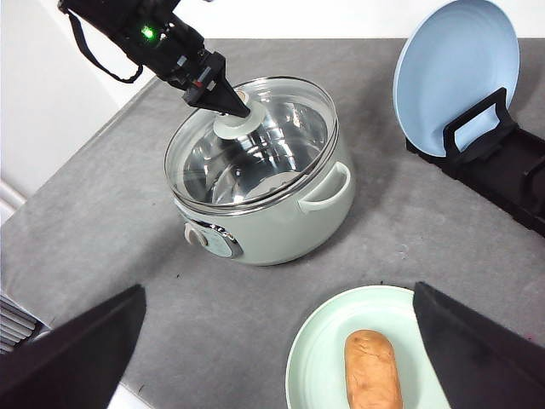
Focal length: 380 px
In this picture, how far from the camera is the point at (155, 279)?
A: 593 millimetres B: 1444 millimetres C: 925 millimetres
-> A
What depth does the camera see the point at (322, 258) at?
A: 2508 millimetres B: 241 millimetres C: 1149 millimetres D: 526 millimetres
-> D
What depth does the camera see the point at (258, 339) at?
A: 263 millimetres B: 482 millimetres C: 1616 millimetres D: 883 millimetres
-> B
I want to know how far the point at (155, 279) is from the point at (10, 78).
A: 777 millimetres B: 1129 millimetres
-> B
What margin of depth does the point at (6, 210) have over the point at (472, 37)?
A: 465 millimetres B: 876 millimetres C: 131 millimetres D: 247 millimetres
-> B
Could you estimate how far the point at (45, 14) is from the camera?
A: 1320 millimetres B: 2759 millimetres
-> A
